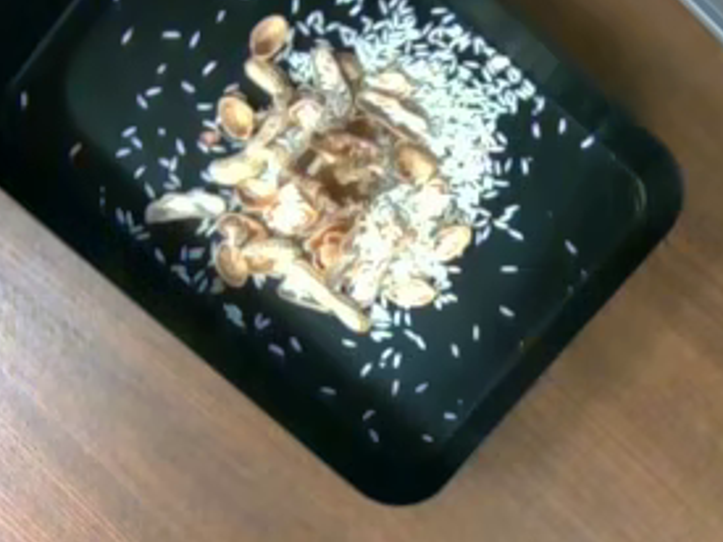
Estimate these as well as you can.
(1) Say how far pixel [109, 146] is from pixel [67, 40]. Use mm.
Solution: 48 mm
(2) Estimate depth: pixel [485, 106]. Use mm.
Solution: 376 mm
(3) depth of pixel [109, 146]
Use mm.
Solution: 410 mm
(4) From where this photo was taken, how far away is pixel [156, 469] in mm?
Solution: 411 mm
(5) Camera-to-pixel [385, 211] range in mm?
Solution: 380 mm
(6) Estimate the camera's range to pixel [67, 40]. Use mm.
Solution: 412 mm
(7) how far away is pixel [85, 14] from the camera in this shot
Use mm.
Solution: 410 mm
